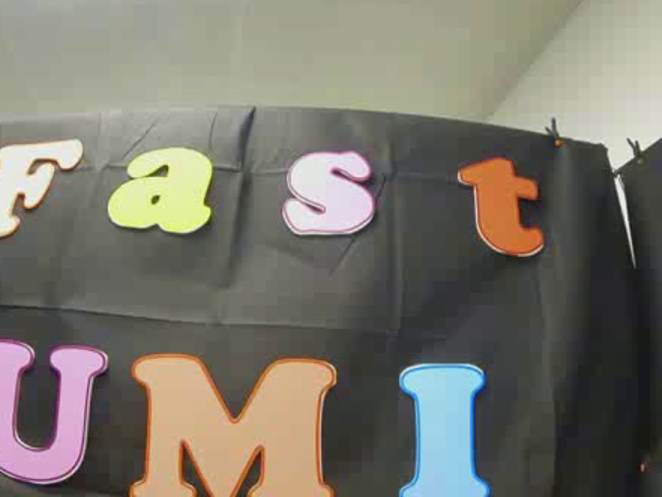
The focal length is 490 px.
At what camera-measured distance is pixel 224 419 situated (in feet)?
2.50

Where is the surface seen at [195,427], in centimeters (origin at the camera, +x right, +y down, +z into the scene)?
(-22.5, 33.0, 75.1)

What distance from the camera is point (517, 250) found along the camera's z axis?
3.241 ft

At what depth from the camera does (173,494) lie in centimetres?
68.3

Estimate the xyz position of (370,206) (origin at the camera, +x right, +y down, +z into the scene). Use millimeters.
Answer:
(83, -103, 1041)

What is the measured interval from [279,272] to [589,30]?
1.75 m

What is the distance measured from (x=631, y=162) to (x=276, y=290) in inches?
39.43

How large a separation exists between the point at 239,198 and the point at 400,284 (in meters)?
0.40

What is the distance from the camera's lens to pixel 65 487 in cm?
67.0

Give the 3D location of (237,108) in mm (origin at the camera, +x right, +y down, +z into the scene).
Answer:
(-226, -419, 1224)

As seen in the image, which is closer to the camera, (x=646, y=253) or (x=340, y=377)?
(x=340, y=377)

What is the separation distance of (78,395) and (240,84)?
7.001ft

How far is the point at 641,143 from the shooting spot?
123.8cm

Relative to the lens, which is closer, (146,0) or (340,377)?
(340,377)

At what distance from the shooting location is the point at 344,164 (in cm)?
110.8

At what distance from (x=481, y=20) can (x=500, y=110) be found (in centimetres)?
52.6

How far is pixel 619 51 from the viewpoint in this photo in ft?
4.69

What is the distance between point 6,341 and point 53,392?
0.18 m

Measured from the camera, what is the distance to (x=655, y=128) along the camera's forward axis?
3.912 ft

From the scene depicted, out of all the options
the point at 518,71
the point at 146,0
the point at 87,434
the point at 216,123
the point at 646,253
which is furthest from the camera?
the point at 518,71

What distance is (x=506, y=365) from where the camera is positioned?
844 millimetres

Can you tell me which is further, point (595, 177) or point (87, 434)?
point (595, 177)

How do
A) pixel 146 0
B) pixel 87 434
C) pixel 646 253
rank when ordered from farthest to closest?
1. pixel 146 0
2. pixel 646 253
3. pixel 87 434
